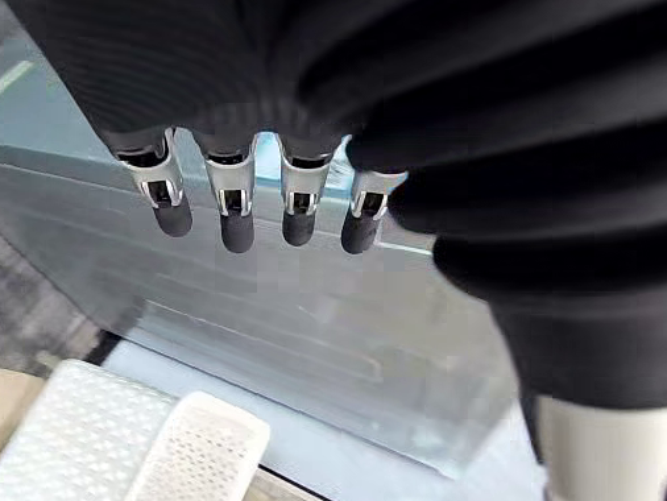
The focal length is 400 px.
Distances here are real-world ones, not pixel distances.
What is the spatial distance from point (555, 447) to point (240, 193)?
12.9cm

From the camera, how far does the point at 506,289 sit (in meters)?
0.073

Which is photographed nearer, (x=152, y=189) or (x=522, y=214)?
(x=522, y=214)

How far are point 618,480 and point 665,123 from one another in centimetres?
8.9

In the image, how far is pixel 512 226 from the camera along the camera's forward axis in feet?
0.220

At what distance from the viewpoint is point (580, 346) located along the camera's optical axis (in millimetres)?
75

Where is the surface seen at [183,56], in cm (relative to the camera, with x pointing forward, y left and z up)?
(7.6, 2.8, 3.6)

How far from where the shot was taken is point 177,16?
0.223 feet

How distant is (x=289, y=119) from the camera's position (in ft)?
0.280

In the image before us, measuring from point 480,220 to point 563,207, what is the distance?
12 mm

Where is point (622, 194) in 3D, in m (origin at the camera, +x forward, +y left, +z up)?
(0.058, -0.040, 0.007)

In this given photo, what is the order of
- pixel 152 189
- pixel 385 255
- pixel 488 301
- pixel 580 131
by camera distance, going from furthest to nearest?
pixel 385 255
pixel 152 189
pixel 488 301
pixel 580 131

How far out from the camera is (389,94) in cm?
6.8

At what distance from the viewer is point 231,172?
141 millimetres

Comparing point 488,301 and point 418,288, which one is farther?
point 418,288

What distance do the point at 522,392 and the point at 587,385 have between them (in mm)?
22

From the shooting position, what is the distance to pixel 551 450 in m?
0.106

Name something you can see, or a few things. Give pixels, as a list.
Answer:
- basket (141, 483)
